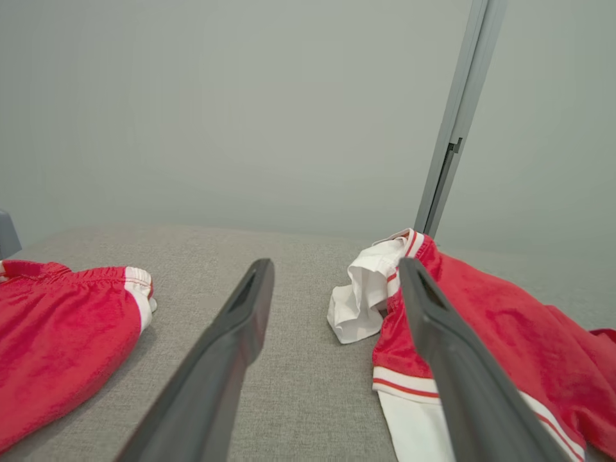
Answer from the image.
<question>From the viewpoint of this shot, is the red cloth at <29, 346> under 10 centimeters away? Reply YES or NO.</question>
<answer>NO</answer>
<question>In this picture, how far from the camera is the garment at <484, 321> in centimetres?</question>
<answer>23.4 centimeters</answer>
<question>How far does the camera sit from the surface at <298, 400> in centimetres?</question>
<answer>21.6 centimeters</answer>
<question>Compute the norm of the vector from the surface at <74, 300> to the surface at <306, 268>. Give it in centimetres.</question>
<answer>21.6 centimeters</answer>
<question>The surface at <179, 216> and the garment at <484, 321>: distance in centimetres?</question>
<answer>69.0 centimeters</answer>
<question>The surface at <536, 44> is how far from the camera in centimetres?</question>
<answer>59.7 centimeters</answer>
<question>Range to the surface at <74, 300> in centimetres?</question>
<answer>23.9 centimeters</answer>
